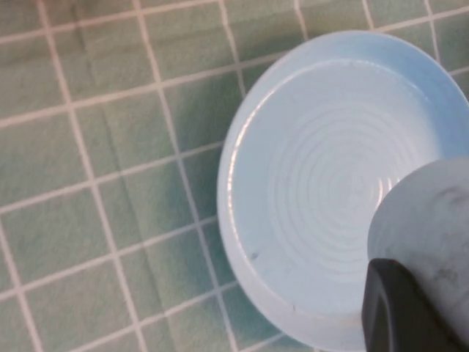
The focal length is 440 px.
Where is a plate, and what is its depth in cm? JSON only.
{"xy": [355, 109], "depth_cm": 29.9}
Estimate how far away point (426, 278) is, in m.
0.10
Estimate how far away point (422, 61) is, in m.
0.30
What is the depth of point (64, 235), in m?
0.24
